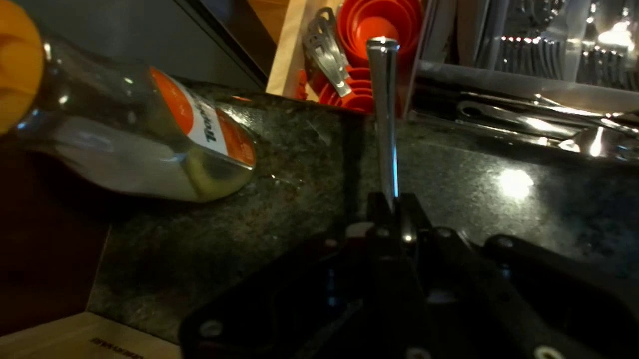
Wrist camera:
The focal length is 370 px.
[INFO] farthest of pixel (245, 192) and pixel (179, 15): Pixel (179, 15)
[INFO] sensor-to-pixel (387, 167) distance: 6.7 in
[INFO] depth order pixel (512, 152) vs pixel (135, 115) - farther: Pixel (512, 152)
